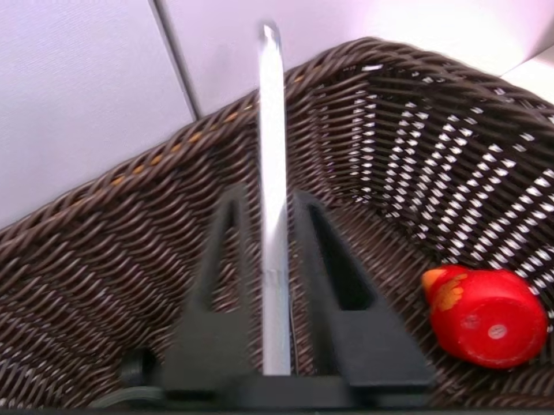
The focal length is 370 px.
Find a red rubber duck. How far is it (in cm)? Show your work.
Location: (487, 316)
Edge pixels: (479, 365), (487, 269)
Apparent size = √((487 - 479)² + (365 - 269)²) = 96 px
True size ≈ 4.5 cm
Distance from the camera = focal length · true size / apparent size = 370 · 4.5 / 96 = 17.3 cm
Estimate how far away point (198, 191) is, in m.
0.191
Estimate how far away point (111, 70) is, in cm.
15.3
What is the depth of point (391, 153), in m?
0.215
